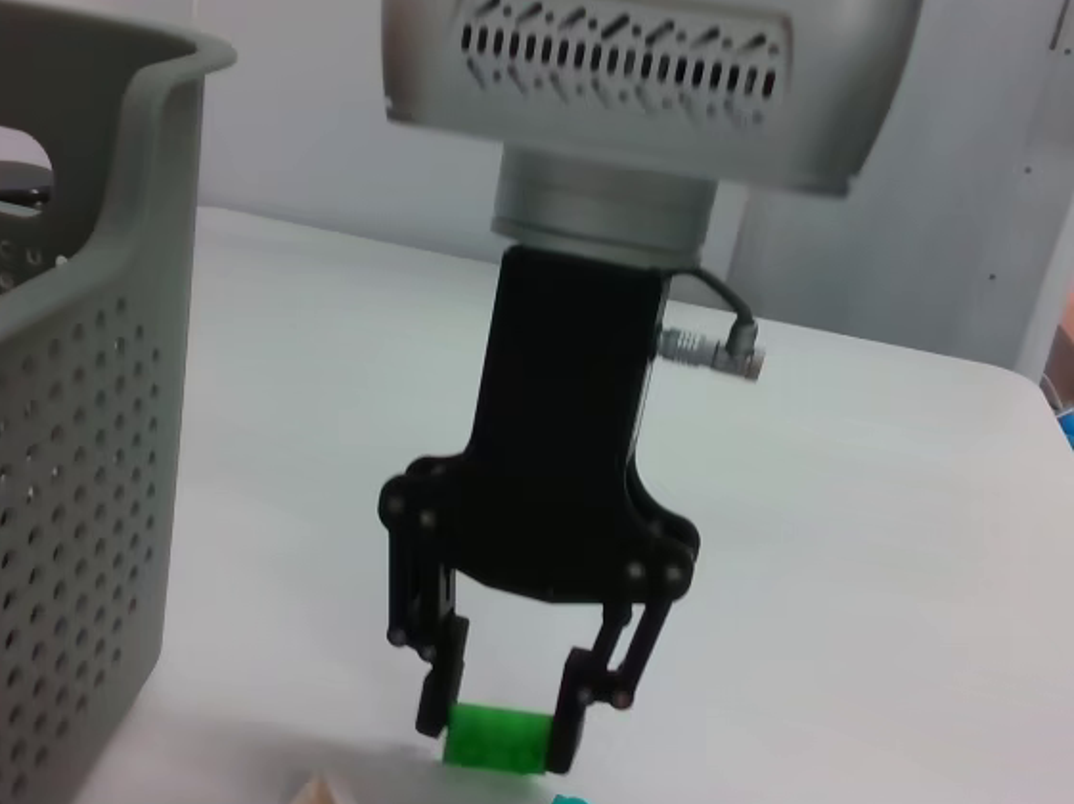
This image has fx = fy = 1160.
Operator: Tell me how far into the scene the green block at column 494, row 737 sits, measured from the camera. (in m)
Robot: Depth: 0.342 meters.
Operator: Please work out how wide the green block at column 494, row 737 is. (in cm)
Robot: roughly 1.7 centimeters
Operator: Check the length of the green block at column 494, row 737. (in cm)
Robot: Best guess, 2.9 centimeters.
